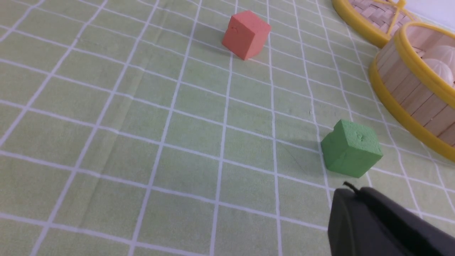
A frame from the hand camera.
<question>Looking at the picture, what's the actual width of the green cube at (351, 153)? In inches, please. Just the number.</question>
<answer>1.8</answer>
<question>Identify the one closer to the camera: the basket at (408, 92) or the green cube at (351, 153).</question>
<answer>green cube</answer>
